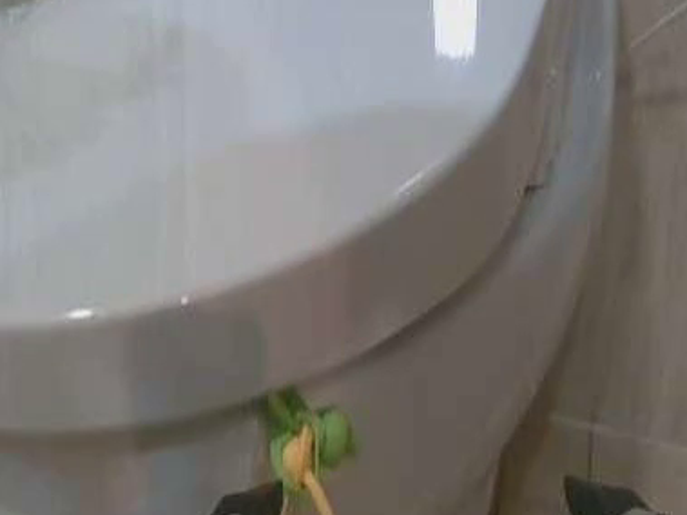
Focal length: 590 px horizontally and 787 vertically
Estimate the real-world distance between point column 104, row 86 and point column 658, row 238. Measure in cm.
I get 70.7 cm.

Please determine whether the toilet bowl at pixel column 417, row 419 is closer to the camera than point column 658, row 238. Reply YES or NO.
YES

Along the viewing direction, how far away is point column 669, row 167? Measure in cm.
Roughly 75.4 cm.

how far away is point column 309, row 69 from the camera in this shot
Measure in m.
Its depth is about 0.349 m.

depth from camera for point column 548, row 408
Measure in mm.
The depth is 900 mm.

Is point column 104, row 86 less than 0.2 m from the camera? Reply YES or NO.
NO

